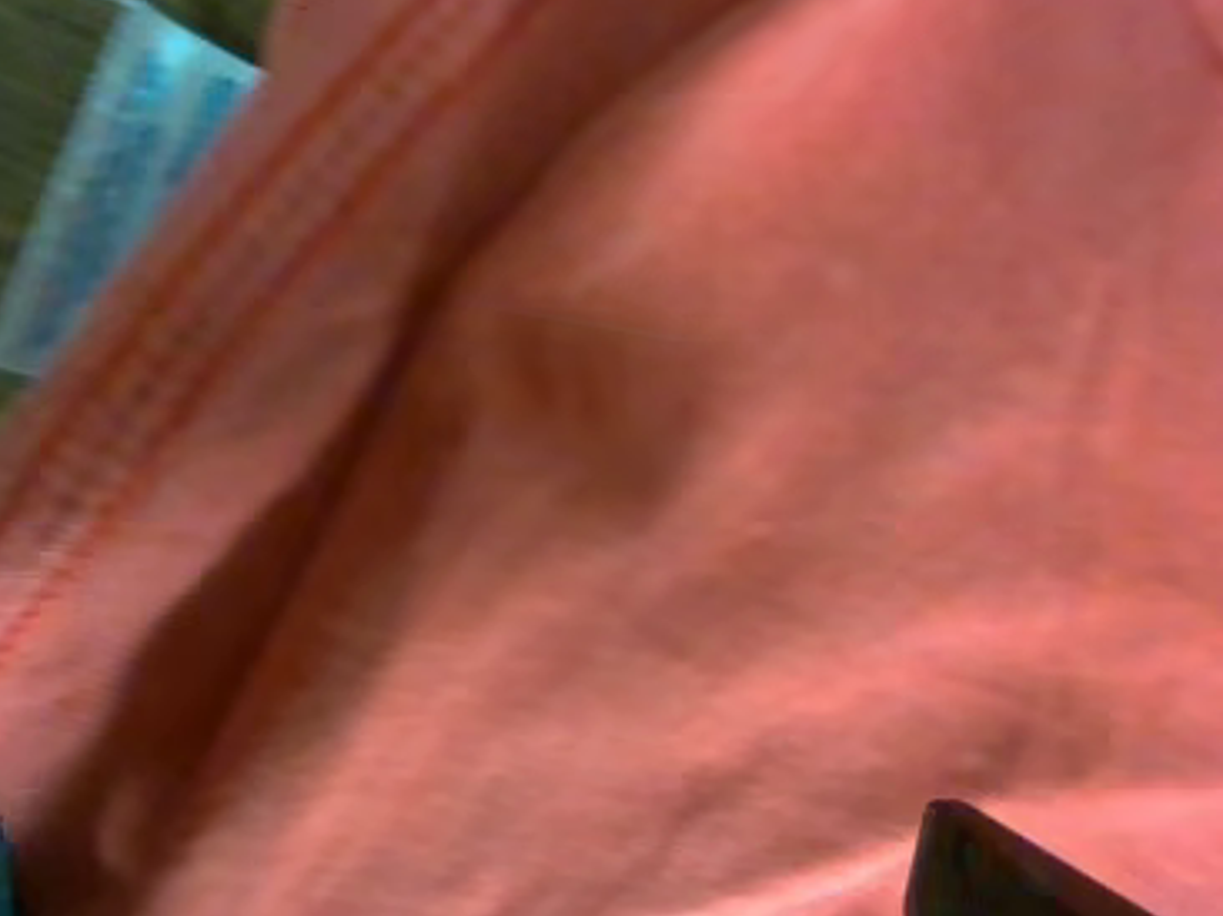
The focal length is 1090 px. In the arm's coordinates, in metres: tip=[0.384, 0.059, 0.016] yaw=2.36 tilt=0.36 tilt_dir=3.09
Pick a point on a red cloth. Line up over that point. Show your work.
Red cloth: pixel (783, 409)
Going straight down, the gripper lands at: (398, 737)
Gap right in the picture: about 0.047 m
Gap up in the picture: about 0.035 m
Picture right, in the arm's axes = (cos(yaw), sin(yaw)) = (cos(2.36), sin(2.36)) = (-0.710, 0.704)
Picture up, in the arm's axes = (-sin(yaw), cos(yaw)) = (-0.704, -0.710)
Move = gap right * picture right + gap up * picture up = 0.047 * (-0.710, 0.704) + 0.035 * (-0.704, -0.710) = (-0.058, 0.008) m
Goal = tip + move = (0.384, 0.059) + (-0.058, 0.008) = (0.326, 0.067) m
Distance to move = sqrt((-0.058)^2 + 0.008^2) = 0.059 m
Lined up to begin with (within 0.02 m)? 0.059 >= 0.02, so no
